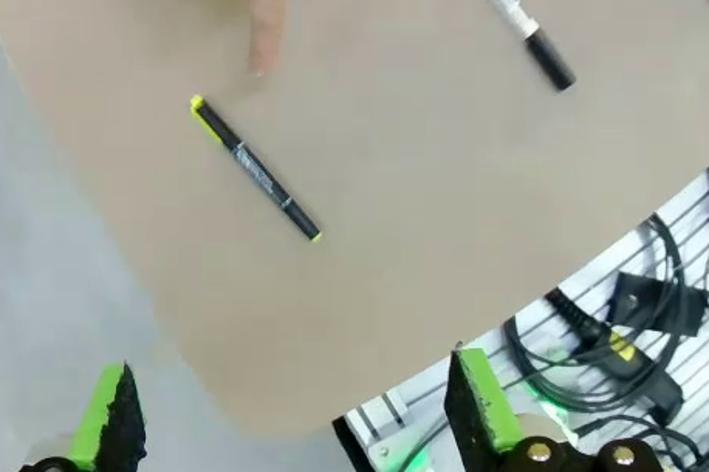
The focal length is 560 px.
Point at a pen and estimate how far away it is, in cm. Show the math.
Position in the image: (203, 112)
Edge pixels: (192, 100), (320, 239)
Apparent size = √((320 - 192)² + (239 - 100)²) = 189 px
True size ≈ 13.4 cm
Distance from the camera = focal length × true size / apparent size = 560 × 13.4 / 189 = 39.7 cm
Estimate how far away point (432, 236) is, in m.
0.401
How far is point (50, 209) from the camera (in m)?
1.306
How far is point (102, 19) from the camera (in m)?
0.397
